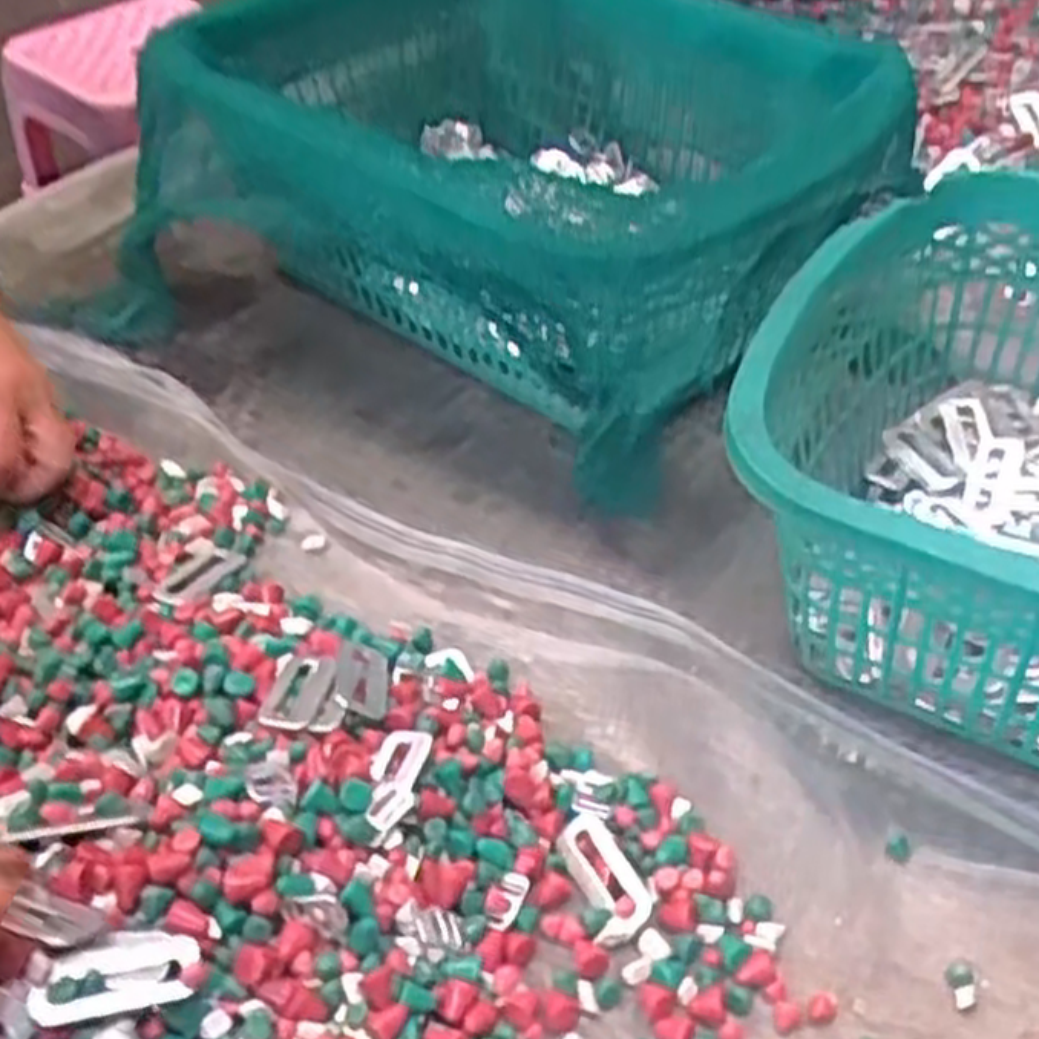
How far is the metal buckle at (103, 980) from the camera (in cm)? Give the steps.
Edges: (26, 997), (201, 958)
Real size ~ 6.6 cm
Size in the image = sqrt((201 - 26)**2 + (997 - 958)**2) = 179 px
Focal length ~ 1210 px
Distance from the camera = focal length * real size / size in the image = 1210 * 6.6 / 179 = 44.6 cm
